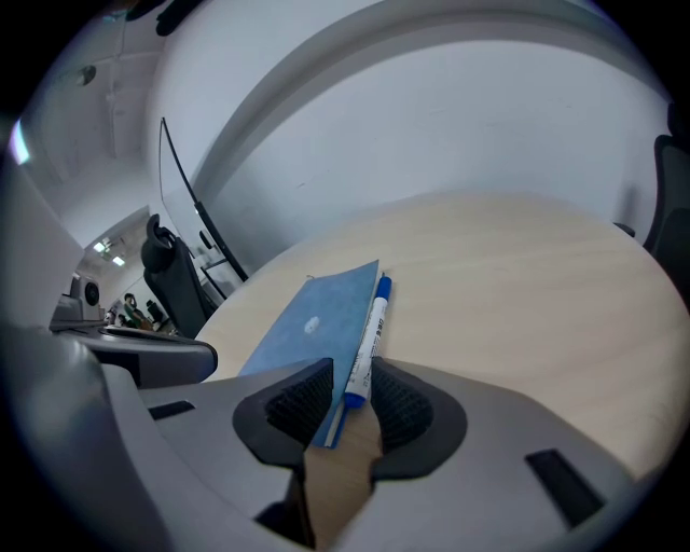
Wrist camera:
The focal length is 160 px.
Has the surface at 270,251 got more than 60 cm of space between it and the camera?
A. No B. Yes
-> B
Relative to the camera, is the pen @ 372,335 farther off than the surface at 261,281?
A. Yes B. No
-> B
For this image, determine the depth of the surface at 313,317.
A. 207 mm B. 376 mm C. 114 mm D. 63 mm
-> A
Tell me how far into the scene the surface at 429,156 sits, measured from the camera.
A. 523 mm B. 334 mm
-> A
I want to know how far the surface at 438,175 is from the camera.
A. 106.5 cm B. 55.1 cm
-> B
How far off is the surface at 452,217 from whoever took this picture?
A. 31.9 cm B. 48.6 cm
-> A
